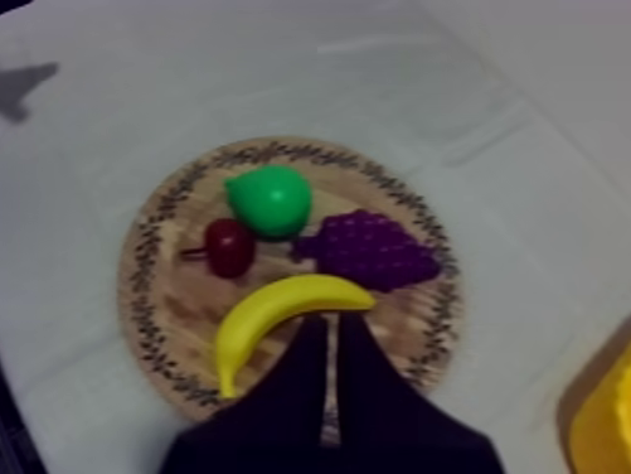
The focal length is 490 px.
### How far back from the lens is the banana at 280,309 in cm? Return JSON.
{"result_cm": 37.8}

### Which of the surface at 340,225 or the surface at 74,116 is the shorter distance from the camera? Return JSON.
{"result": "surface at 340,225"}

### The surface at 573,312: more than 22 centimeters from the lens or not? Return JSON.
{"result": true}

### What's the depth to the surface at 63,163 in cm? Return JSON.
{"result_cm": 46.3}

